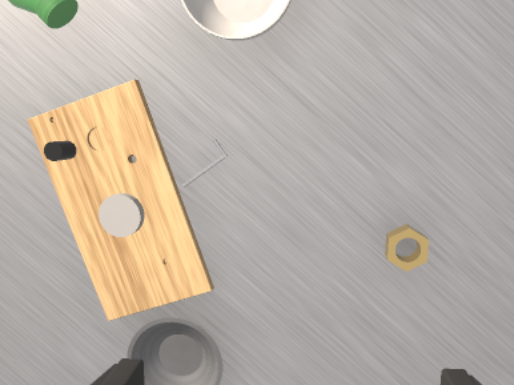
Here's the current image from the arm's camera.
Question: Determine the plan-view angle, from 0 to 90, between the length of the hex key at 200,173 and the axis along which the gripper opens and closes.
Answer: about 36°

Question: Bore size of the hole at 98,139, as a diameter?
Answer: about 0.021 metres

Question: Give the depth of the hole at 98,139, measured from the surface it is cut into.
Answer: about 0.004 metres

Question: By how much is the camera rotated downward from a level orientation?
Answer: about 78°

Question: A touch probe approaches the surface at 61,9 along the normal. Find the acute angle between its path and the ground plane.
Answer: about 1°

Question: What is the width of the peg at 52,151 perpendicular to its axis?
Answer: about 0.016 metres

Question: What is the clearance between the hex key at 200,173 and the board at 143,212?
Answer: about 0.005 metres

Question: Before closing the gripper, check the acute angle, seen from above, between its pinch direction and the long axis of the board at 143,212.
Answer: about 71°

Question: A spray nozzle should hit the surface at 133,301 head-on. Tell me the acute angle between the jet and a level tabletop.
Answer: about 90°

